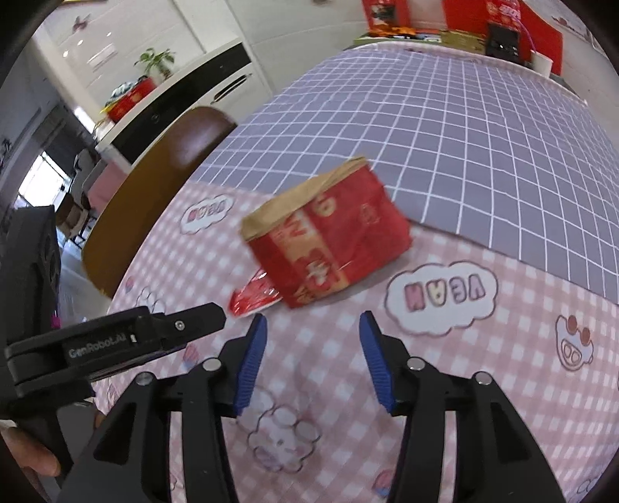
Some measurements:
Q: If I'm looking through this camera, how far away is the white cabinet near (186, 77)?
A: 761 mm
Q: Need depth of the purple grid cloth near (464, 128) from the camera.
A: 239 mm
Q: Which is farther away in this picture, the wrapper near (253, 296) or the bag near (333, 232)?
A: the wrapper
